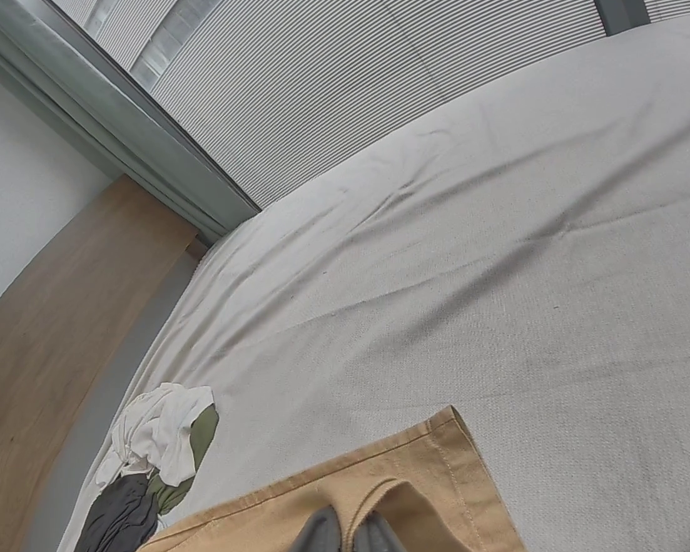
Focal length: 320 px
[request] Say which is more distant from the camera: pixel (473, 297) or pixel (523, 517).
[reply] pixel (473, 297)
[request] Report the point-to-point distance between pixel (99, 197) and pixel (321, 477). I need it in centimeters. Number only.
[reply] 128.1
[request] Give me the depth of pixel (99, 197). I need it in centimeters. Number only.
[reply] 103.3
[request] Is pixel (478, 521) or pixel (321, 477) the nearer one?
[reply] pixel (478, 521)
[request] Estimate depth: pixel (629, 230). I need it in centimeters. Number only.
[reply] 23.0
